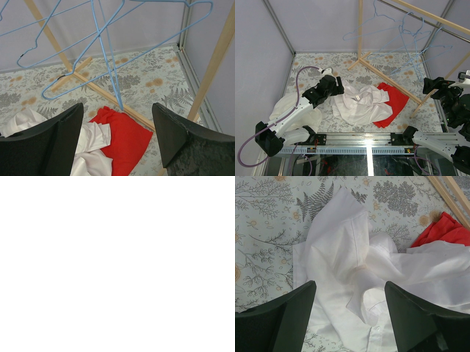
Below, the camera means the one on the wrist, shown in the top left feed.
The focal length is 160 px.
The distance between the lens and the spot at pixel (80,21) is 73.4 centimeters.
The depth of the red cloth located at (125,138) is 55.3 centimeters.
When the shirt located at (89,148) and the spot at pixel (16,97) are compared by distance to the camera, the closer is the shirt located at (89,148).
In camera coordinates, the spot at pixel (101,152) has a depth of 52.0 centimeters.
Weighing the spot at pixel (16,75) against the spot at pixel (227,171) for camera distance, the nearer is the spot at pixel (227,171).
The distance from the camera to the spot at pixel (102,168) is 47.6 centimeters.
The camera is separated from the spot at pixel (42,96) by 75.2 centimeters.
